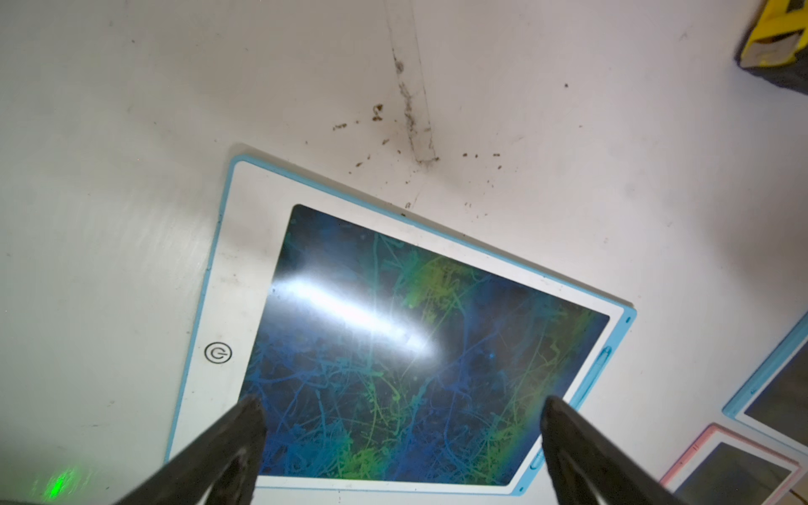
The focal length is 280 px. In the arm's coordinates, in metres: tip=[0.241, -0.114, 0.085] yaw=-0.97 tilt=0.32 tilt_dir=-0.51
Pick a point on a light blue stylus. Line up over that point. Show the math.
Light blue stylus: at (592, 379)
Going straight down, the gripper lands at: (366, 302)
Gap right in the image ≈ 0.179 m
Gap up in the image ≈ -0.090 m
Image right, in the arm's axes = (cos(yaw), sin(yaw)) = (cos(-0.97), sin(-0.97)) = (0.565, -0.825)
Image up, in the arm's axes = (-sin(yaw), cos(yaw)) = (0.825, 0.565)
Move = gap right × image right + gap up × image up = 0.179 × (0.565, -0.825) + (-0.090) × (0.825, 0.565) = (0.027, -0.199) m
Goal = tip + move = (0.241, -0.114) + (0.027, -0.199) = (0.268, -0.313) m
Distance to move = √(0.027² + (-0.199)²) = 0.201 m
Lined up before the move (within 0.02 m)? 0.201 ≥ 0.02, so no
